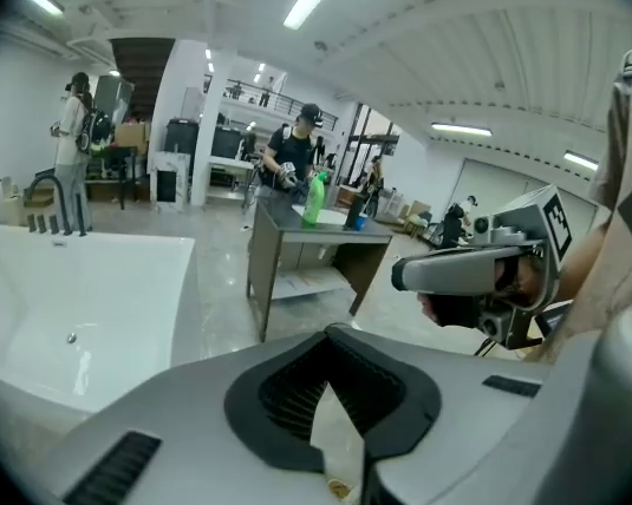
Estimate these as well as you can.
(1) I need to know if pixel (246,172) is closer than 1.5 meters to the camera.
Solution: No
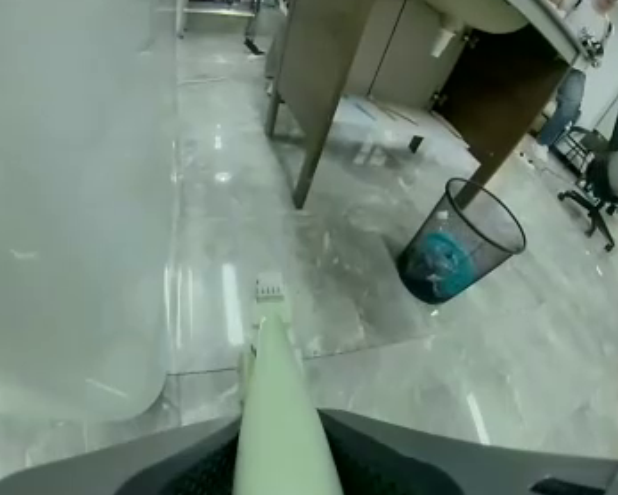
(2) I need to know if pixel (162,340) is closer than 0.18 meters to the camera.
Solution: No
